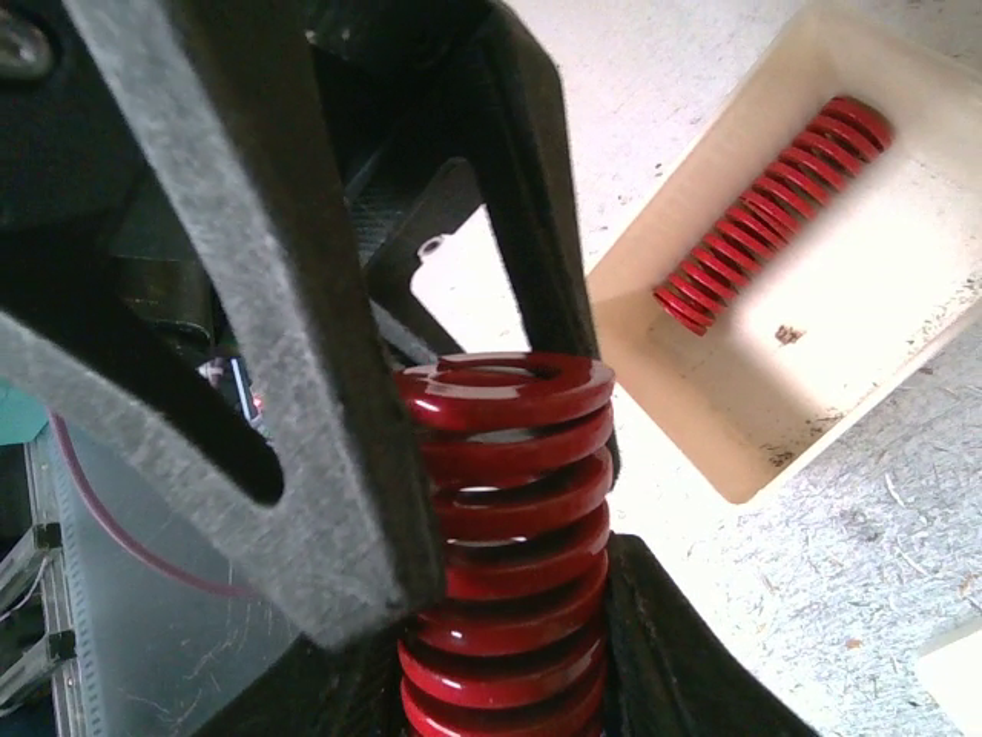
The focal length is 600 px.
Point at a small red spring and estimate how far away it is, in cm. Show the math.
Position in the image: (847, 134)
Endpoints: (749, 189), (794, 233)
Span in the image = sqrt((794 - 749)^2 + (233 - 189)^2) = 63 px
True span ≈ 2.6 cm
Depth = focal length * true span / span in the image = 600 * 2.6 / 63 = 24.8 cm
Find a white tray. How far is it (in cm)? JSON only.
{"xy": [878, 284], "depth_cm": 23.8}
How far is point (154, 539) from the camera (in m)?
0.560
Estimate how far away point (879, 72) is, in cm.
20.2
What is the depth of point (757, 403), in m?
0.260
